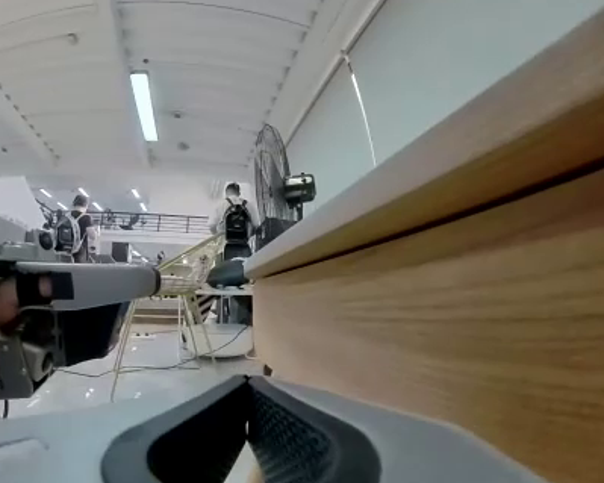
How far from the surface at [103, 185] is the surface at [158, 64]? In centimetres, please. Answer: Looks like 300.8 cm.
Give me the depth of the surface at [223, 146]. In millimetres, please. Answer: Somewhere near 3486 mm.
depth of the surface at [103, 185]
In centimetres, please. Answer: The camera is 346.1 cm from the surface at [103, 185].
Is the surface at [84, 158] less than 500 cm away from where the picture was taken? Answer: Yes
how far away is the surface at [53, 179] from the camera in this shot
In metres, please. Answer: Somewhere near 2.806 m.
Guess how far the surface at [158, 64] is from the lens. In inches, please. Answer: It's about 72.9 in away.
